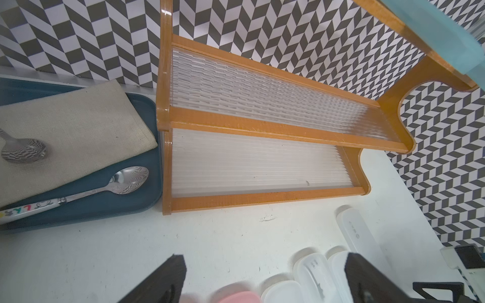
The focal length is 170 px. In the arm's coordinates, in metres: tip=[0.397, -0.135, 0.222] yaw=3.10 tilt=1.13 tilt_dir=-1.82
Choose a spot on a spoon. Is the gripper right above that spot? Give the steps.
Spoon: at (128, 179)
Spot straight below the gripper: (201, 277)
Error right in the image ≈ -0.128 m
Error up in the image ≈ 0.112 m
Image right, in the arm's axes = (cos(yaw), sin(yaw)) = (cos(3.10), sin(3.10)) = (-0.999, 0.042)
Image up, in the arm's axes = (-sin(yaw), cos(yaw)) = (-0.042, -0.999)
Move = error right * image right + error up * image up = -0.128 * (-0.999, 0.042) + 0.112 * (-0.042, -0.999) = (0.123, -0.117) m
Goal = tip + move = (0.397, -0.135) + (0.123, -0.117) = (0.520, -0.252) m
Distance to move = sqrt(0.123^2 + (-0.117)^2) = 0.170 m
Lined up (within 0.02 m)? 0.170 >= 0.02, so no
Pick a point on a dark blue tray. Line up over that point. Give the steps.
Dark blue tray: at (105, 204)
Spot straight below the gripper: (201, 277)
Error right in the image ≈ -0.147 m
Error up in the image ≈ 0.079 m
Image right, in the arm's axes = (cos(yaw), sin(yaw)) = (cos(3.10), sin(3.10)) = (-0.999, 0.042)
Image up, in the arm's axes = (-sin(yaw), cos(yaw)) = (-0.042, -0.999)
Move = error right * image right + error up * image up = -0.147 * (-0.999, 0.042) + 0.079 * (-0.042, -0.999) = (0.144, -0.085) m
Goal = tip + move = (0.397, -0.135) + (0.144, -0.085) = (0.541, -0.220) m
Distance to move = sqrt(0.144^2 + (-0.085)^2) = 0.167 m
Lined up already (within 0.02 m)? 0.167 >= 0.02, so no
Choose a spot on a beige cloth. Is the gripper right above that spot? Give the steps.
Beige cloth: at (91, 128)
Spot straight below the gripper: (201, 277)
Error right in the image ≈ -0.203 m
Error up in the image ≈ 0.180 m
Image right, in the arm's axes = (cos(yaw), sin(yaw)) = (cos(3.10), sin(3.10)) = (-0.999, 0.042)
Image up, in the arm's axes = (-sin(yaw), cos(yaw)) = (-0.042, -0.999)
Move = error right * image right + error up * image up = -0.203 * (-0.999, 0.042) + 0.180 * (-0.042, -0.999) = (0.195, -0.188) m
Goal = tip + move = (0.397, -0.135) + (0.195, -0.188) = (0.592, -0.323) m
Distance to move = sqrt(0.195^2 + (-0.188)^2) = 0.271 m
Lined up (within 0.02 m)? 0.271 >= 0.02, so no
